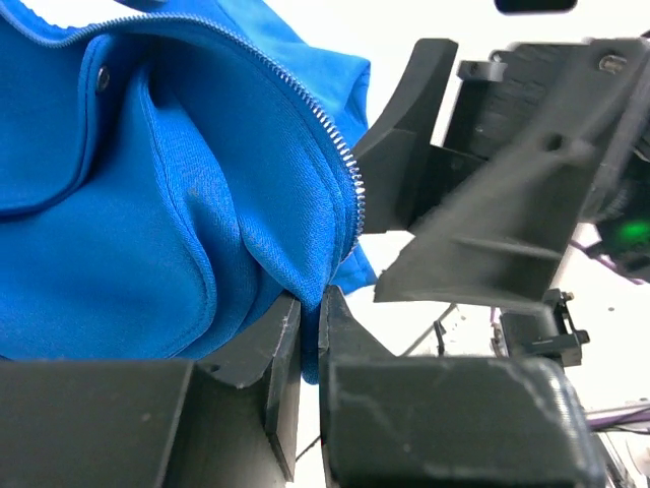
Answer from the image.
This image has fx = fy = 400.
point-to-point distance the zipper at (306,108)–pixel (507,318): 16.1 inches
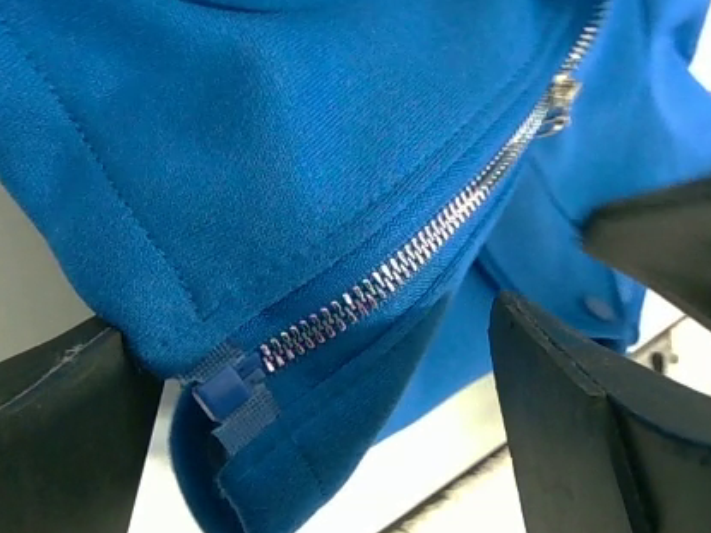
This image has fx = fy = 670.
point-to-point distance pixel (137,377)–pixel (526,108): 4.2 inches
